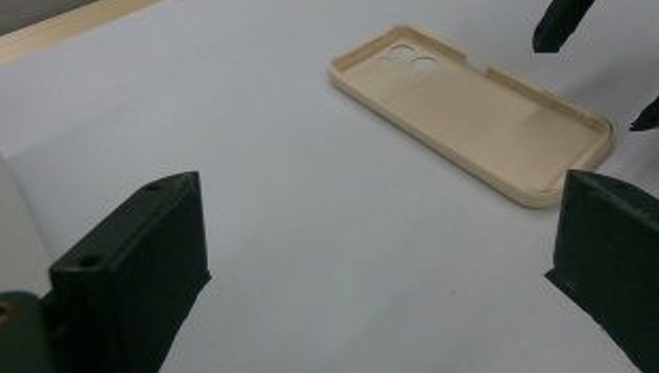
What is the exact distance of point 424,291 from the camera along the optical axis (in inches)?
8.04

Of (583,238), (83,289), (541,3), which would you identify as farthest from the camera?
(541,3)

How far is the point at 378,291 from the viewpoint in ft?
0.675

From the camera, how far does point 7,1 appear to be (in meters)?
1.935

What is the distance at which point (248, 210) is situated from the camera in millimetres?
241

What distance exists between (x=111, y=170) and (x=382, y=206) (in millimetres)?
156

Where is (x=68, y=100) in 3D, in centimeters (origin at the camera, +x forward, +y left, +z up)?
(31.5, 17.8, 5.9)

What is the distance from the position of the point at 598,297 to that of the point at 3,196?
221 millimetres

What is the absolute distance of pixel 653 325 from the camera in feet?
0.234

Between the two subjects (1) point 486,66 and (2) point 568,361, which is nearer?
(2) point 568,361

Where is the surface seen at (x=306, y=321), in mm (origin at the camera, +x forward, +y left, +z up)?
(198, 10, -57)

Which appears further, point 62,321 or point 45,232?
point 45,232

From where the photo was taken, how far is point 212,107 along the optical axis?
30.1 centimetres

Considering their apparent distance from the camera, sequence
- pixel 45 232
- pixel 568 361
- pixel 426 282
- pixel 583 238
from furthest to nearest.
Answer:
pixel 45 232, pixel 426 282, pixel 568 361, pixel 583 238

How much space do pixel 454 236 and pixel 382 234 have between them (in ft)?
0.114

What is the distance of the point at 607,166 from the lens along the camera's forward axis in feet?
0.809

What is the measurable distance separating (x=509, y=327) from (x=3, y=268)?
180mm

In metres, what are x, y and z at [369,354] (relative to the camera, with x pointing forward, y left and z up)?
(0.187, -0.016, -0.068)

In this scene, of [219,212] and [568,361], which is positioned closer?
[568,361]

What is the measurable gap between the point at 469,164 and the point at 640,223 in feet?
0.578

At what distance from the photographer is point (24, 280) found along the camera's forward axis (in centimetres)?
14.1

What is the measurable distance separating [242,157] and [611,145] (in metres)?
0.213

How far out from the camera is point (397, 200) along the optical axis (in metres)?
0.239
